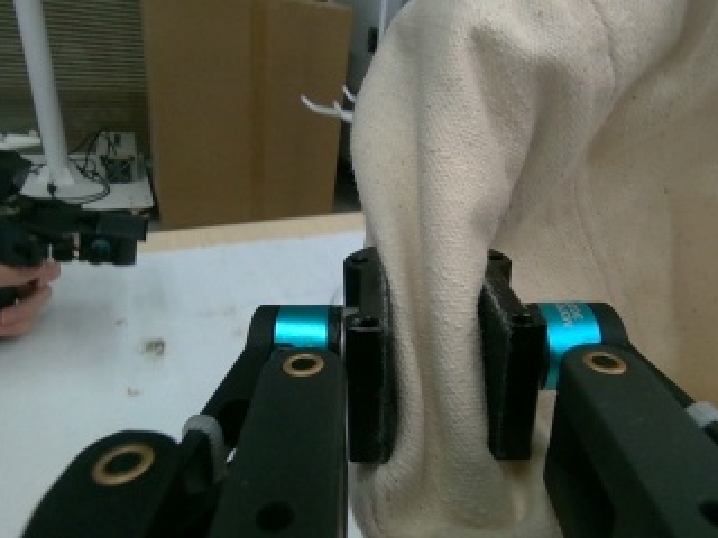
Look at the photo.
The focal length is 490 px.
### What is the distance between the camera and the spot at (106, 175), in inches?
Approximately 82.9 inches.

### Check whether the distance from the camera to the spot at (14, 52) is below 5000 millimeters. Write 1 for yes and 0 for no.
1

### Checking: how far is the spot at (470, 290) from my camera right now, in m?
Its depth is about 0.089 meters.

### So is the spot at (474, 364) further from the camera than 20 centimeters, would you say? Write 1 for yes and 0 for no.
0

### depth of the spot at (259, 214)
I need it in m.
About 2.123 meters from the camera.

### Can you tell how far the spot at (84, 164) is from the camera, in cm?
214.6 centimeters, roughly.

